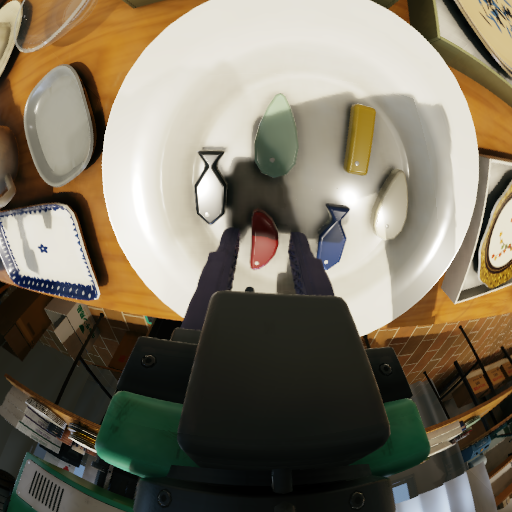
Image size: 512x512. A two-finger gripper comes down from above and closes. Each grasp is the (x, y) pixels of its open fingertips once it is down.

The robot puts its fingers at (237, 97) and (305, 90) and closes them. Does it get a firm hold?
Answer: No

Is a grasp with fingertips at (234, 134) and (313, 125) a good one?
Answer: Yes

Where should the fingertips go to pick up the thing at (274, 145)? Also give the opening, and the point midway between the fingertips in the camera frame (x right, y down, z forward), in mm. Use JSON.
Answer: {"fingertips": [[237, 136], [313, 137]], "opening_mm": 49, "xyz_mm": [13, -77, 136]}

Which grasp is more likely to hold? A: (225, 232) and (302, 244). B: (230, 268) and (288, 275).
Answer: A

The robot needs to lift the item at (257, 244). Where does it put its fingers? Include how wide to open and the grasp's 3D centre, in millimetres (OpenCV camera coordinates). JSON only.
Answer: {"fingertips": [[236, 236], [293, 240]], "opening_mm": 42, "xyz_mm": [7, -13, 170]}

